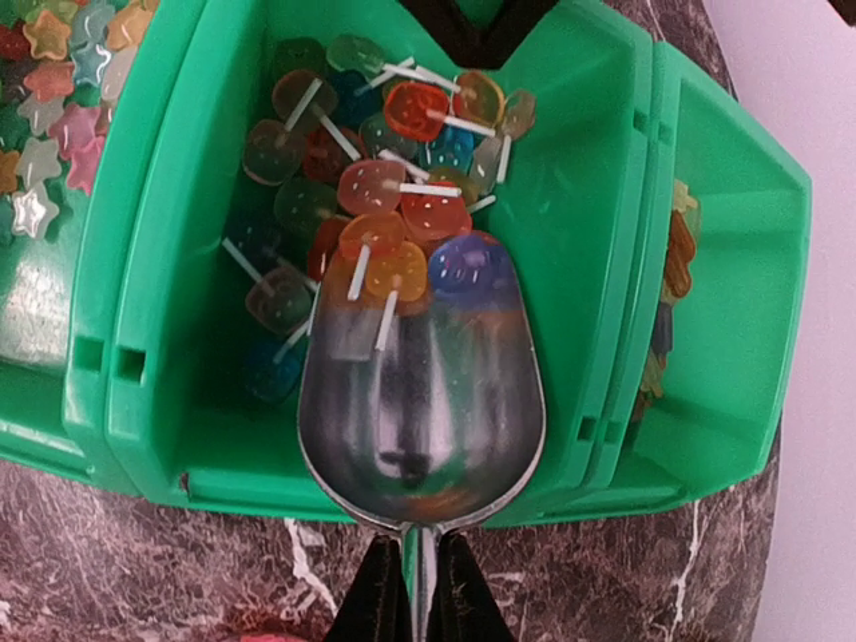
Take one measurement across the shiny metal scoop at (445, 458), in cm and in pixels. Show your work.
Real span ≈ 5.0 cm
Endpoints: (306, 462), (539, 456)
Span in the image = √((539 − 306)² + (462 − 456)²) = 233 px
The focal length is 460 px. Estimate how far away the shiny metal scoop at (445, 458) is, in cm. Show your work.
Distance from the camera = focal length × real span / span in the image = 460 × 5.0 / 233 = 9.9 cm
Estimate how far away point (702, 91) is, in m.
0.120
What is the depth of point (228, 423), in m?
0.142
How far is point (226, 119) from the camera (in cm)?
9.7
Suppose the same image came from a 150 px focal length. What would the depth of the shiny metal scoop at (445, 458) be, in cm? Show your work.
Distance from the camera = focal length × real span / span in the image = 150 × 5.0 / 233 = 3.2 cm
